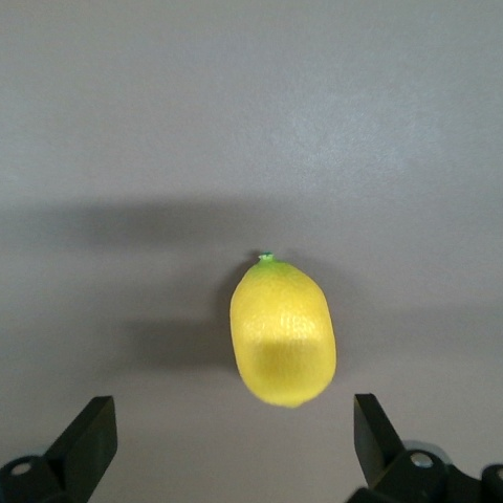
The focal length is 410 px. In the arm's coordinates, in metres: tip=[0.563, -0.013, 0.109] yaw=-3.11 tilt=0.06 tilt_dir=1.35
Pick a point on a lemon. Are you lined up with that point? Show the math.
Lemon: pixel (279, 313)
Where the gripper would land: (242, 347)
Gap right in the image ≈ 0.020 m
Gap up in the image ≈ 0.019 m
Image right, in the arm's axes = (cos(yaw), sin(yaw)) = (cos(-3.11), sin(-3.11)) = (-1.000, -0.032)
Image up, in the arm's axes = (-sin(yaw), cos(yaw)) = (0.032, -1.000)
Move = gap right × image right + gap up × image up = 0.020 × (-1.000, -0.032) + 0.019 × (0.032, -1.000) = (-0.019, -0.020) m
New position = tip + move = (0.563, -0.013) + (-0.019, -0.020) = (0.544, -0.033) m
Distance to move = √((-0.019)² + (-0.020)²) = 0.028 m
Lined up (within 0.02 m)? 0.028 ≥ 0.02, so no
